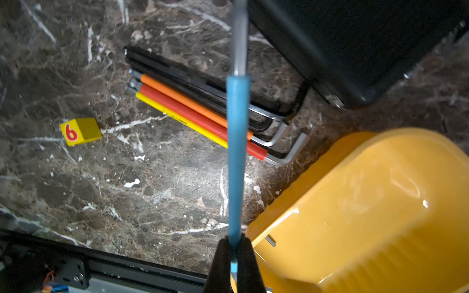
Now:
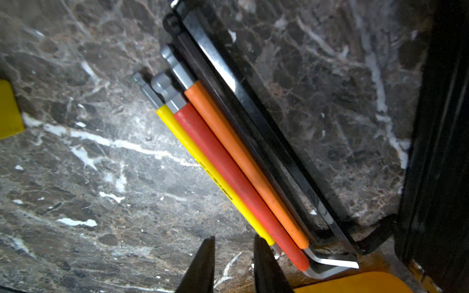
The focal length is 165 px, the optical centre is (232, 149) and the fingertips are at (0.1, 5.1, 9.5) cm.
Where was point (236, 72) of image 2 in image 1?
[157, 61]
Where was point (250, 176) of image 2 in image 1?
[186, 103]
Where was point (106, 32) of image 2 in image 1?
[114, 79]
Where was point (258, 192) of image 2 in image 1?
[195, 110]
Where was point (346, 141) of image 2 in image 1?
[225, 56]
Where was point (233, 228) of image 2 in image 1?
[205, 150]
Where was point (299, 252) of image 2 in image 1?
[250, 144]
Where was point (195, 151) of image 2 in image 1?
[157, 105]
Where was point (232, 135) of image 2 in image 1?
[168, 88]
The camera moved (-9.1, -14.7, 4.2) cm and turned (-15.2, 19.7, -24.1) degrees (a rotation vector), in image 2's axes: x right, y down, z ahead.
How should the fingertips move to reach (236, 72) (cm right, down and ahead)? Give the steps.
In image 1: (157, 61)
Lens distortion: small
Corrected for the turn = (157, 61) rotated by (15.2, -19.7, 24.1) degrees = (123, -95)
Shift in y = -95 - 72 = -167 px
Pixels from centre = -95 - 149 = -244 px
Depth = (focal length * move down - pixels from centre * move ahead) / shift = (165 * (-14.7) - (-244) * 4.2) / (-167) = (-2425.5 - (-1024.8)) / (-167) = -1400.7 / (-167) = 8.4 cm
Right of the camera ≈ 0.2 cm
Down from the camera ≈ -3.7 cm
From the fingertips = (right, down, depth) - fingertips = (0.2, -3.7, 8.4) - (0.1, 5.1, 9.5) = (0.1, -8.8, -1.1) cm
If I closed now, would that point be between the fingertips? no
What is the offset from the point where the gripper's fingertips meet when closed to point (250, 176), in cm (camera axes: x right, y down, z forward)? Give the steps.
In image 1: (186, 103)
Lens distortion: small
Corrected for the turn = (186, 103) rotated by (15.2, -19.7, 24.1) degrees = (148, 4)
Shift in y = 4 - 176 = -172 px
Pixels from centre = 4 - 149 = -145 px
Depth = (focal length * move down - pixels from centre * move ahead) / shift = (165 * (-14.7) - (-145) * 4.2) / (-172) = (-2425.5 - (-609)) / (-172) = -1816.5 / (-172) = 10.6 cm
Right of the camera = (x - centre x) * depth / focal length = (250 - 232) * 10.6 / 165 = 1.2 cm
Down from the camera = (y - centre y) * depth / focal length = (176 - 149) * 10.6 / 165 = 1.7 cm
From the fingertips = (right, down, depth) - fingertips = (1.2, 1.7, 10.6) - (0.1, 5.1, 9.5) = (1.1, -3.4, 1.1) cm
If I closed now, would that point be between the fingertips? no
